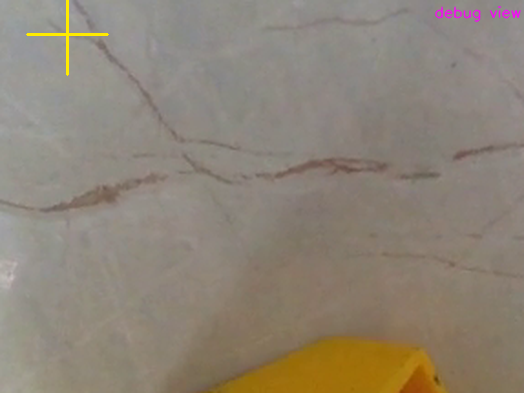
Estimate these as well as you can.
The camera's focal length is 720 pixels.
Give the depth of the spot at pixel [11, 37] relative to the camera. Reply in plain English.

Along the camera's viewing axis, the spot at pixel [11, 37] is 6.9 cm out.

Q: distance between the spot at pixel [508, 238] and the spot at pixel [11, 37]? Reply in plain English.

The direct distance between the spot at pixel [508, 238] and the spot at pixel [11, 37] works out to 5.3 cm.

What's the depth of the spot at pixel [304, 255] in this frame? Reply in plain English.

From the lens, the spot at pixel [304, 255] is about 7.6 cm away.

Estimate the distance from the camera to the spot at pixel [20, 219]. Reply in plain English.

The distance between the lens and the spot at pixel [20, 219] is 7.6 cm.

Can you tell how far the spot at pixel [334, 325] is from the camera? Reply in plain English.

The estimated depth of the spot at pixel [334, 325] from the camera is 7.9 cm.

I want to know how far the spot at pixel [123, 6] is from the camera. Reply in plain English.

The range from the camera to the spot at pixel [123, 6] is 6.8 cm.

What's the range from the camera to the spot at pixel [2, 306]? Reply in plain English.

The depth of the spot at pixel [2, 306] is 8.0 cm.

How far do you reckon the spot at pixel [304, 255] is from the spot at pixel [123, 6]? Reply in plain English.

Measured in 3D, the distance from the spot at pixel [304, 255] to the spot at pixel [123, 6] is 3.0 cm.

